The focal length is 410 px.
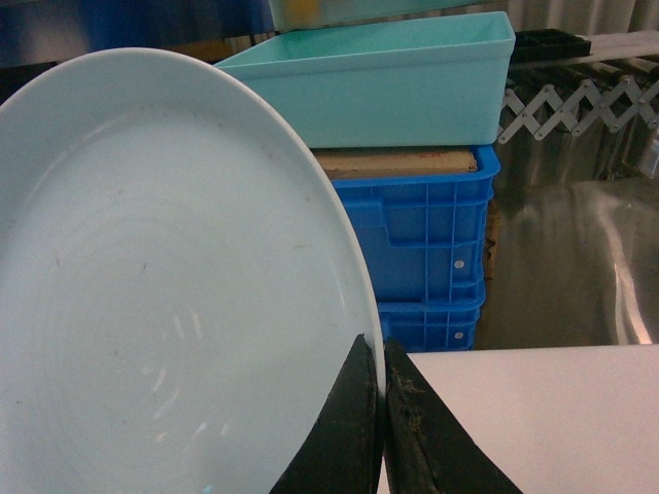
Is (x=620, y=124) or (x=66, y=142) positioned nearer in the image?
(x=66, y=142)

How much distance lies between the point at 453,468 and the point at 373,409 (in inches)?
0.68

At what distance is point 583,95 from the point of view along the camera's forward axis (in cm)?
110.5

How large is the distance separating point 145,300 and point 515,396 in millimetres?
398

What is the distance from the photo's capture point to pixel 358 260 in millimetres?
93

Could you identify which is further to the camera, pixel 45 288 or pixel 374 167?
pixel 374 167

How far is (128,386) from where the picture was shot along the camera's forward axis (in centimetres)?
13.1

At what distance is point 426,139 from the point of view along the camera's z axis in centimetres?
44.2

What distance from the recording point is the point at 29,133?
138 millimetres

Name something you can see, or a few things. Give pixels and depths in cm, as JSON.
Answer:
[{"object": "accordion conveyor", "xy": [577, 98], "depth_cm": 110.9}, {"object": "tray", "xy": [155, 289], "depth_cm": 12.9}]

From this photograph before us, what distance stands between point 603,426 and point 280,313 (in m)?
0.41

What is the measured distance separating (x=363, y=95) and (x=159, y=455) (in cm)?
38.8

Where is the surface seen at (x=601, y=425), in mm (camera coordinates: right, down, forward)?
(251, 159, 386)

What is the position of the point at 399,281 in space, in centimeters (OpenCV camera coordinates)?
(7.2, 2.8, 46.4)

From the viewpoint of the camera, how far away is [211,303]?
0.12 m

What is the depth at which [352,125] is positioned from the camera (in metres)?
0.45

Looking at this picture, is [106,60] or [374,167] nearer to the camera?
[106,60]

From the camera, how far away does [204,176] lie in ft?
0.41
